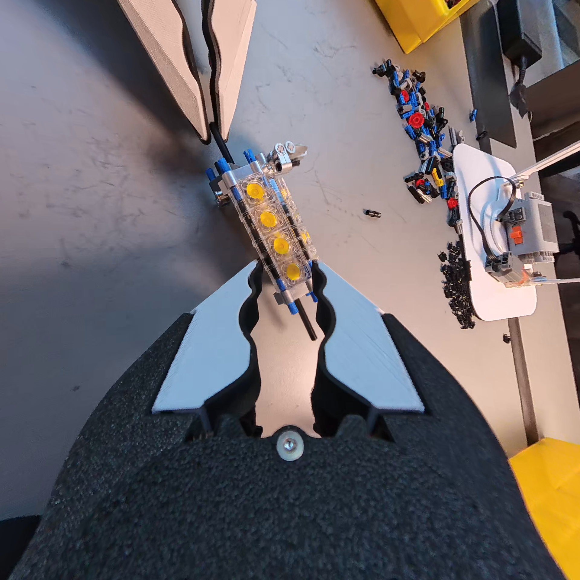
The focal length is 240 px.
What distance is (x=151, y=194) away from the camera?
15.2 centimetres

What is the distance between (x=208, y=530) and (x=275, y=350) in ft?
0.45

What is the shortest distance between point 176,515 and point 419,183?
1.039ft

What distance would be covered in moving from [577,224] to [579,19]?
4079 mm

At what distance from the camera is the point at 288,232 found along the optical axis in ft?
0.47

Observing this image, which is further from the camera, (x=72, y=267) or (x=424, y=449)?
(x=72, y=267)

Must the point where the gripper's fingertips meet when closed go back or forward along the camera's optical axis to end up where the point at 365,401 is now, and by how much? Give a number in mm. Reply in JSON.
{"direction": "back", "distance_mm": 88}

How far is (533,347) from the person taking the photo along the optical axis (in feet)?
1.13

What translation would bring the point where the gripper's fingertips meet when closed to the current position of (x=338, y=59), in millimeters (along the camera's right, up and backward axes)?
(47, 209, -84)

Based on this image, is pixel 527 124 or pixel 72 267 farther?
pixel 527 124

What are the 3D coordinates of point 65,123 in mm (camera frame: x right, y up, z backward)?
(-126, 93, -137)

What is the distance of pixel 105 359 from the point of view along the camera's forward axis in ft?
0.44

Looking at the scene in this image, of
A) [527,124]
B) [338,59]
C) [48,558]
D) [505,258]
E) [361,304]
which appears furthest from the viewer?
[527,124]

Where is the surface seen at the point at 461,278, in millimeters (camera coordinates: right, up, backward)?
(200, 13, -284)

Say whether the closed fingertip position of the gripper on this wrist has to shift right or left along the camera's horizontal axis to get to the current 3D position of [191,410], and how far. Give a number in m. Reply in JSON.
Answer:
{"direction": "left", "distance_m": 0.025}

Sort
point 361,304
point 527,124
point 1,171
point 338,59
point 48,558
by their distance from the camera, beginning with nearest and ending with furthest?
1. point 48,558
2. point 361,304
3. point 1,171
4. point 338,59
5. point 527,124

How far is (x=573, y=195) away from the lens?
2.37 metres

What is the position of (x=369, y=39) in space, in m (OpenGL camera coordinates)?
(0.085, 0.267, -0.259)

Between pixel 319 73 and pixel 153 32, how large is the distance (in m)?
0.16

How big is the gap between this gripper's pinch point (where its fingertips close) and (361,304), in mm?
63

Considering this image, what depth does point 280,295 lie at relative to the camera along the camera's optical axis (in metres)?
0.15

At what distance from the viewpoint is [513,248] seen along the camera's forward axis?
31.0 centimetres

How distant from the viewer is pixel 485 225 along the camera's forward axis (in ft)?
1.01

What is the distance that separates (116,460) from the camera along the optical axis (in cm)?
5.3

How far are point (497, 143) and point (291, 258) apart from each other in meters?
0.43

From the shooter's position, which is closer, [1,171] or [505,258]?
[1,171]

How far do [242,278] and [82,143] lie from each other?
126mm
